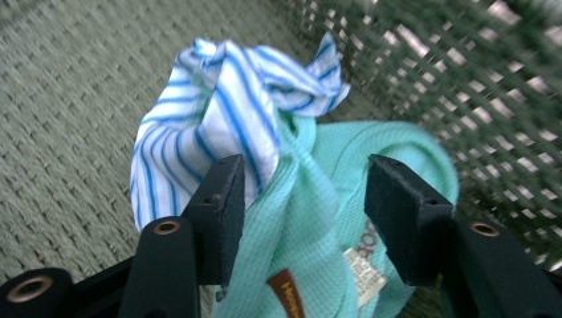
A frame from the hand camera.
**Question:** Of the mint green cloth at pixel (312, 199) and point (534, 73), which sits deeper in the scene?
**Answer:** the mint green cloth at pixel (312, 199)

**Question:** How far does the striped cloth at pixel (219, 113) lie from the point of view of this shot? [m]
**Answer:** about 0.113 meters

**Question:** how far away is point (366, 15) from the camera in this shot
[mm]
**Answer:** about 137 millimeters

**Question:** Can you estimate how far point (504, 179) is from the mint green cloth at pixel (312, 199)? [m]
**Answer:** about 0.099 meters

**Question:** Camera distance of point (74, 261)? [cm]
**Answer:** about 17.8 centimeters

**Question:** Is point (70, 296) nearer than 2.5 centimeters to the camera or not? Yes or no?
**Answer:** no

